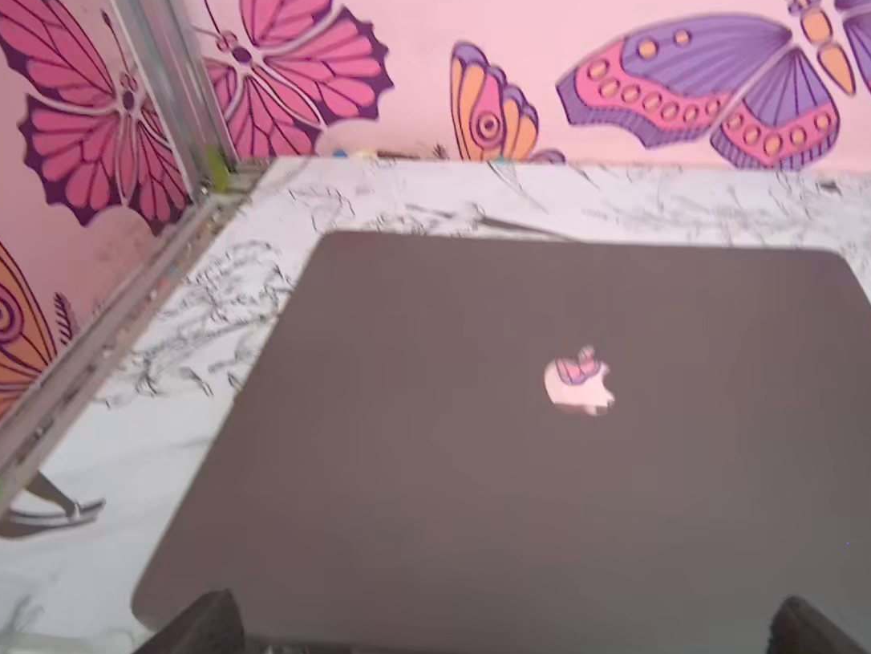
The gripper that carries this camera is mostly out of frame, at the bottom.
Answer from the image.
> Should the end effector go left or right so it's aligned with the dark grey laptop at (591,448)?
Right
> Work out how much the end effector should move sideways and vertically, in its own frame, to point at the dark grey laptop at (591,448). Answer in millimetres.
35 mm right; 57 mm down
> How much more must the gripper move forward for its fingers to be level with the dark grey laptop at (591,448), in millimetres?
About 115 mm
